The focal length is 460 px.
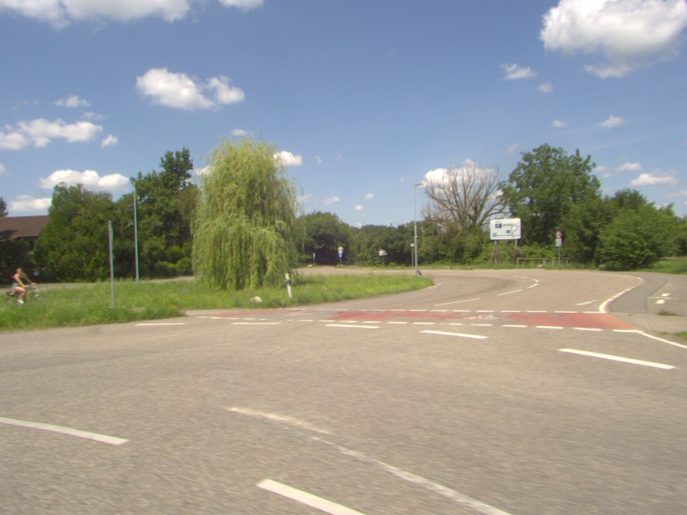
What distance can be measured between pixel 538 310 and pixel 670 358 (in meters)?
6.71

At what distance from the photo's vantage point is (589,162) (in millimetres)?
60150

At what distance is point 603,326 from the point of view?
10.0 metres

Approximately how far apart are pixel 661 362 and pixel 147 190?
5790 cm

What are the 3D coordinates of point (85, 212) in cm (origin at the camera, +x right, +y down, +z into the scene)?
(-2367, -393, 4119)

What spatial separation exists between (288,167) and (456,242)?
128 feet

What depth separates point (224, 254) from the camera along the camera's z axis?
86.4 ft

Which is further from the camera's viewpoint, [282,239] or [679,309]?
[282,239]

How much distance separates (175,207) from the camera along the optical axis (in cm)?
5383

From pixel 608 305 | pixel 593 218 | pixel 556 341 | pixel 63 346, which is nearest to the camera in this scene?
pixel 556 341

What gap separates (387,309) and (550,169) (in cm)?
5256

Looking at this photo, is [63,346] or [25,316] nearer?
[63,346]

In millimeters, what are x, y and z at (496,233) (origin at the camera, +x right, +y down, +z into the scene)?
(16352, -2503, 50069)

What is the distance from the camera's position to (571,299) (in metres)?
16.1

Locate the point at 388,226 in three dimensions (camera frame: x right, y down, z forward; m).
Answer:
(7.34, -4.83, 75.44)

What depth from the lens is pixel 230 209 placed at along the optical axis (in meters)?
27.0

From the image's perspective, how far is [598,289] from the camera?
795 inches

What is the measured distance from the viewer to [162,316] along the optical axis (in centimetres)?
1469

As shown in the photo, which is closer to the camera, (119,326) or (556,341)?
(556,341)

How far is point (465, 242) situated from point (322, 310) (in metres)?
52.6

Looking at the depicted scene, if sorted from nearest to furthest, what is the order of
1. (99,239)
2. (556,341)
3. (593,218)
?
(556,341) → (593,218) → (99,239)

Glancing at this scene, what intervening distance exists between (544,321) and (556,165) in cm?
5666

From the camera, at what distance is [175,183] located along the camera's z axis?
58.2m
